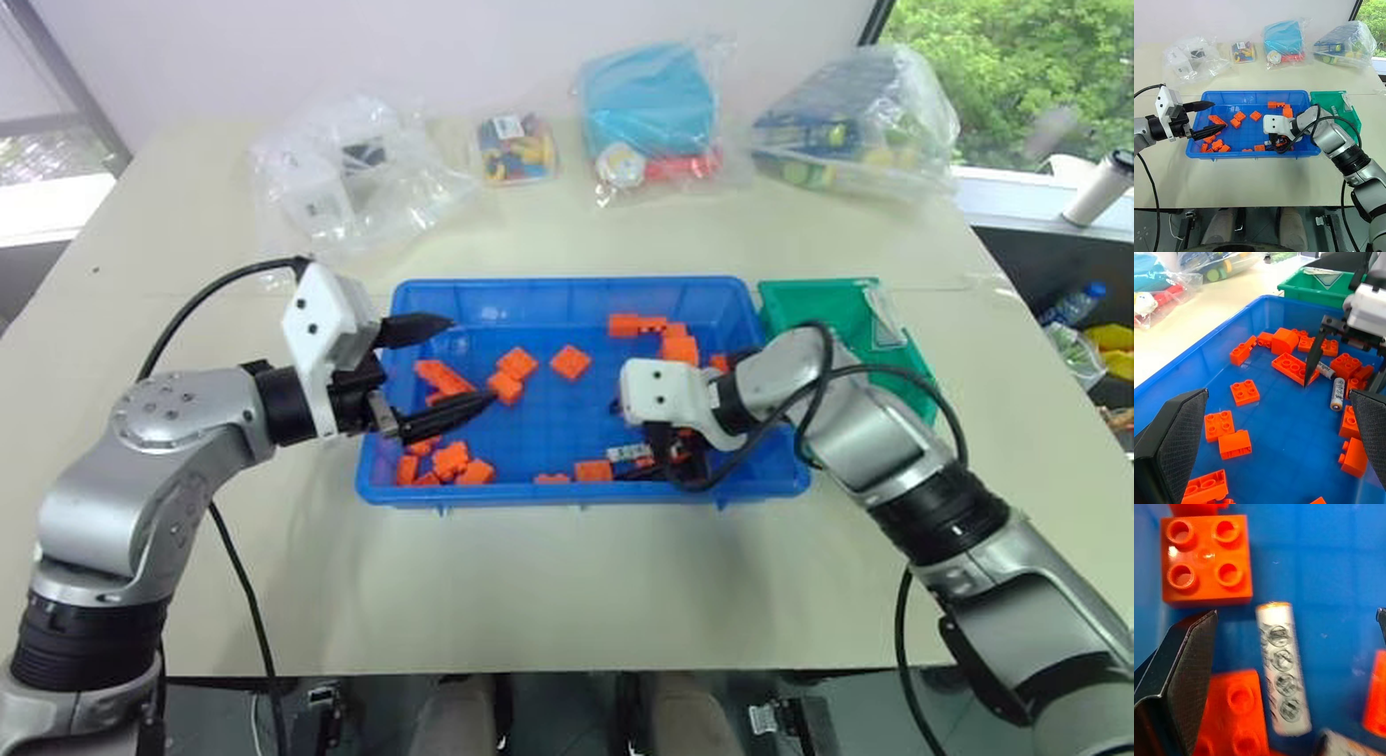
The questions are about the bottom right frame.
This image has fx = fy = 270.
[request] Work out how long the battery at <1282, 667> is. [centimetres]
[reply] It measures roughly 5.0 centimetres.
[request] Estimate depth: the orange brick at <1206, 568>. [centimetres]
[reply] Close to 9.4 centimetres.
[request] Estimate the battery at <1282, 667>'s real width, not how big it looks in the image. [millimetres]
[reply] Around 13 millimetres, I'd say.
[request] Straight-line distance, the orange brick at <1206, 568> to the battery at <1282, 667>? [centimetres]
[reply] Straight line: 4.6 centimetres.
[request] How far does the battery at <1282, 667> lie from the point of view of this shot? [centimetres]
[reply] Around 9.9 centimetres.
